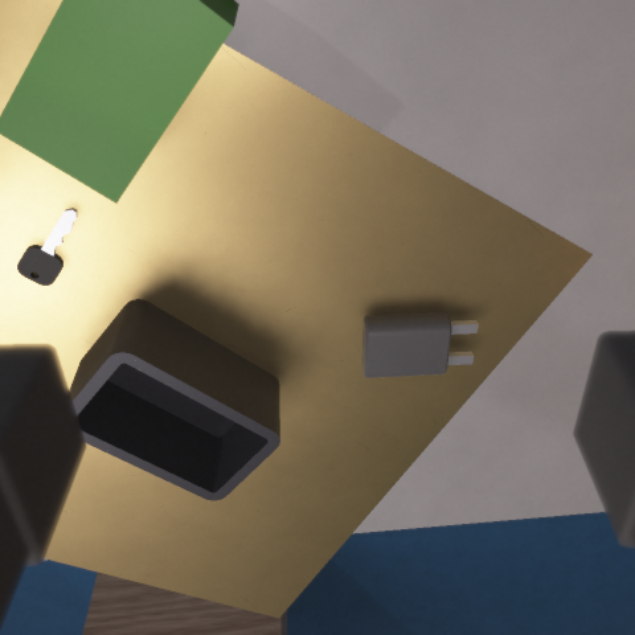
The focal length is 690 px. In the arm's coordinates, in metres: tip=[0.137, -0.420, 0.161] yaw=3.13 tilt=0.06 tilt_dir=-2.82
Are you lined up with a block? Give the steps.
Block: pixel (111, 84)
Where the gripper would land: (290, 11)
Offset right in the image ~ -0.069 m
Offset up in the image ~ -0.016 m
Image right, in the arm's axes = (cos(yaw), sin(yaw)) = (cos(3.13), sin(3.13)) = (-1.000, 0.012)
Image up, in the arm's axes = (-sin(yaw), cos(yaw)) = (-0.012, -1.000)
Move = offset right * image right + offset up * image up = -0.069 * (-1.000, 0.012) + (-0.016) * (-0.012, -1.000) = (0.069, 0.015) m
New position = tip + move = (0.137, -0.420) + (0.069, 0.015) = (0.206, -0.405) m
Distance to move = sqrt(0.069**2 + 0.015**2) = 0.071 m
Lined up (within 0.02 m)? 0.071 >= 0.02, so no
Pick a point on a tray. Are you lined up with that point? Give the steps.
Tray: pixel (168, 417)
Where the gripper would land: (290, 11)
Offset right in the image ~ -0.081 m
Offset up in the image ~ -0.220 m
Image right, in the arm's axes = (cos(yaw), sin(yaw)) = (cos(3.13), sin(3.13)) = (-1.000, 0.012)
Image up, in the arm's axes = (-sin(yaw), cos(yaw)) = (-0.012, -1.000)
Move = offset right * image right + offset up * image up = -0.081 * (-1.000, 0.012) + (-0.220) * (-0.012, -1.000) = (0.084, 0.219) m
New position = tip + move = (0.137, -0.420) + (0.084, 0.219) = (0.221, -0.201) m
Distance to move = sqrt(0.084**2 + 0.219**2) = 0.235 m
Lined up (within 0.02 m)? 0.235 >= 0.02, so no
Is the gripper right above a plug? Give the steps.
Plug: pixel (412, 344)
Where the gripper would land: (290, 11)
Offset right in the image ~ 0.059 m
Offset up in the image ~ -0.168 m
Image right, in the arm's axes = (cos(yaw), sin(yaw)) = (cos(3.13), sin(3.13)) = (-1.000, 0.012)
Image up, in the arm's axes = (-sin(yaw), cos(yaw)) = (-0.012, -1.000)
Move = offset right * image right + offset up * image up = 0.059 * (-1.000, 0.012) + (-0.168) * (-0.012, -1.000) = (-0.057, 0.169) m
New position = tip + move = (0.137, -0.420) + (-0.057, 0.169) = (0.080, -0.251) m
Distance to move = sqrt((-0.057)**2 + 0.169**2) = 0.178 m
Lined up (within 0.02 m)? 0.178 >= 0.02, so no
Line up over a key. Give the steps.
Key: pixel (46, 253)
Where the gripper would land: (290, 11)
Offset right in the image ~ -0.126 m
Offset up in the image ~ -0.109 m
Image right, in the arm's axes = (cos(yaw), sin(yaw)) = (cos(3.13), sin(3.13)) = (-1.000, 0.012)
Image up, in the arm's axes = (-sin(yaw), cos(yaw)) = (-0.012, -1.000)
Move = offset right * image right + offset up * image up = -0.126 * (-1.000, 0.012) + (-0.109) * (-0.012, -1.000) = (0.127, 0.107) m
New position = tip + move = (0.137, -0.420) + (0.127, 0.107) = (0.264, -0.313) m
Distance to move = sqrt(0.127**2 + 0.107**2) = 0.166 m
Lined up already (within 0.02 m)? 0.166 >= 0.02, so no
